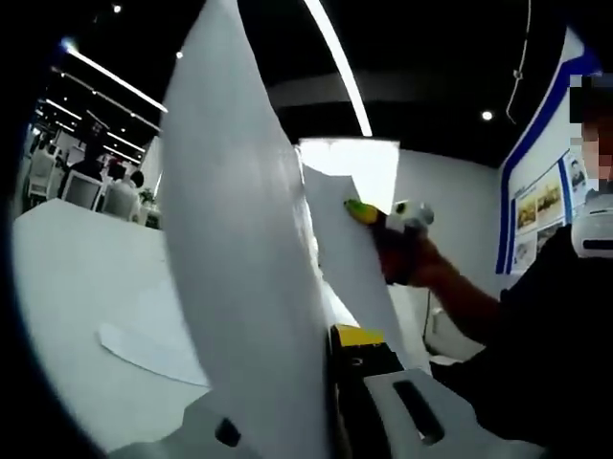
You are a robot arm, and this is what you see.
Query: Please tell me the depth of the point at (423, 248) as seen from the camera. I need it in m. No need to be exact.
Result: 0.32
